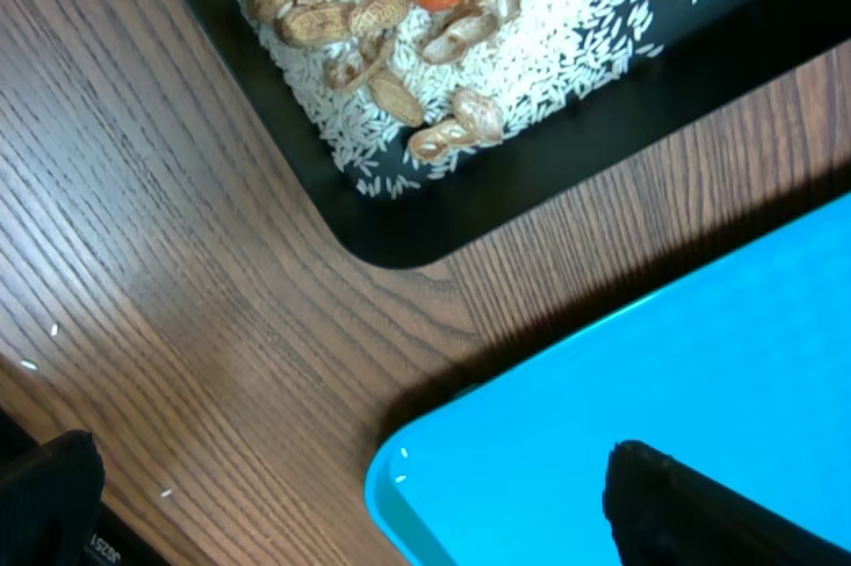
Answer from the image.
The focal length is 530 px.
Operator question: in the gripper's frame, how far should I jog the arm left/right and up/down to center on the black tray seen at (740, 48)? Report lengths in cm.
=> Shift 12.4 centimetres right and 6.3 centimetres up.
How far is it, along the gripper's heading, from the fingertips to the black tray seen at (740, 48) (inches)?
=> Still 4.5 inches.
